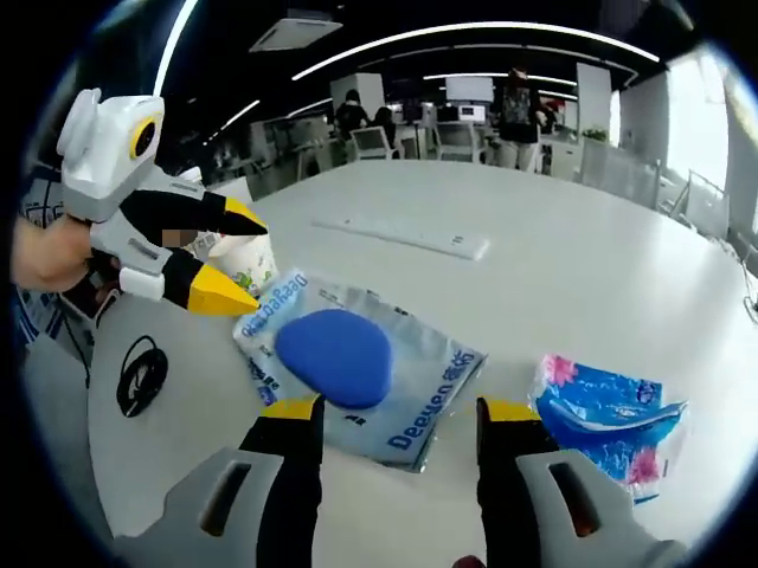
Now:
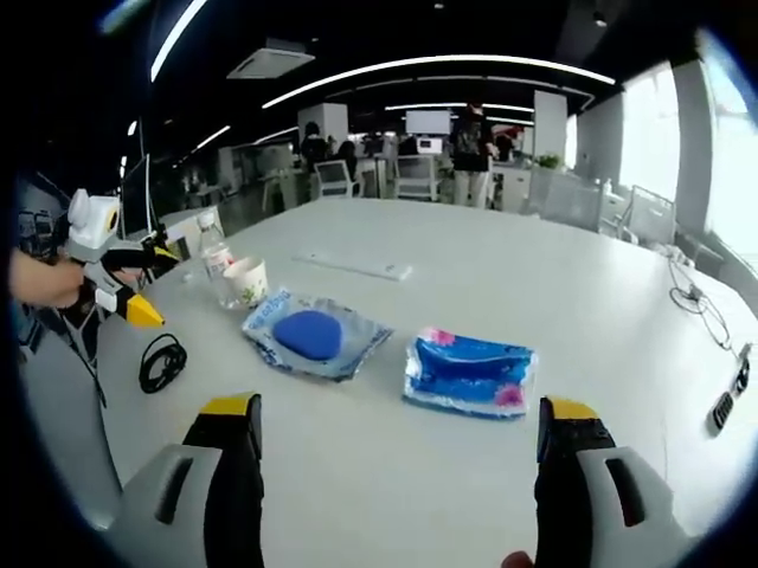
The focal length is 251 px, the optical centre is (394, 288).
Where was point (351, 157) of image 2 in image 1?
[389, 124]
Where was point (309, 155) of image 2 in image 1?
[345, 123]
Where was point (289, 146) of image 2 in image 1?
[323, 117]
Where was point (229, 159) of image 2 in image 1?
[261, 133]
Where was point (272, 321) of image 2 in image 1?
[278, 324]
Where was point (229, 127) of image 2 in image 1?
[258, 101]
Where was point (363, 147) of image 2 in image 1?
[400, 116]
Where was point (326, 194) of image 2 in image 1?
[364, 159]
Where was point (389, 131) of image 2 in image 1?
[426, 102]
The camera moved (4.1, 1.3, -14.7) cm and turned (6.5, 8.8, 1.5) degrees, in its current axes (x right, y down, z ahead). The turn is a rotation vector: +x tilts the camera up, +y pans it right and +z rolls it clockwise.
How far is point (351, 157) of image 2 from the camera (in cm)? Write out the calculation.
Same point in image 1: (389, 124)
Lens distortion: too large to triangulate
Estimated depth ≈ 286.1 cm
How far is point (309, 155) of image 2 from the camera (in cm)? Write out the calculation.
Same point in image 1: (345, 123)
Lens distortion: too large to triangulate
Estimated depth ≈ 294.4 cm
